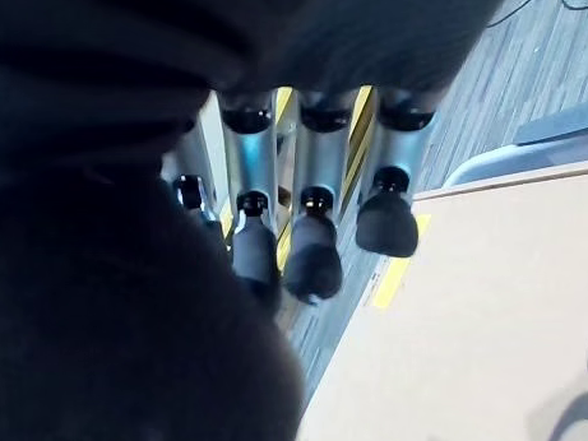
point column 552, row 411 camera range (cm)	23.0
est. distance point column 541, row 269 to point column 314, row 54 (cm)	28.0
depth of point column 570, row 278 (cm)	27.2
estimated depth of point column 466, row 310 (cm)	33.6
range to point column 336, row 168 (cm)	12.9
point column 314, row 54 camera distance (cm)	8.3
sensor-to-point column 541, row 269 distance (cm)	29.7
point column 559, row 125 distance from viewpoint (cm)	38.3
